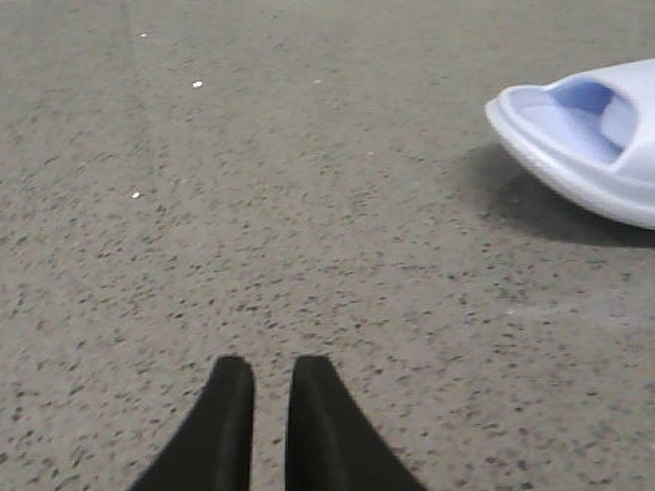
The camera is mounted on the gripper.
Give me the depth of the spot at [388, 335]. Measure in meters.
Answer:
0.242 m
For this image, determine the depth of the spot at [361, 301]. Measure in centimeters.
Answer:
25.5 cm
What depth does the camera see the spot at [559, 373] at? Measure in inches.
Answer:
9.1 in
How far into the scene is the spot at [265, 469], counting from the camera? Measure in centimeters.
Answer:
19.5 cm
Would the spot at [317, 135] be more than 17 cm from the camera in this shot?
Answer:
yes
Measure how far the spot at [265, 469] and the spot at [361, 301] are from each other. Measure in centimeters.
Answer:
7.8 cm
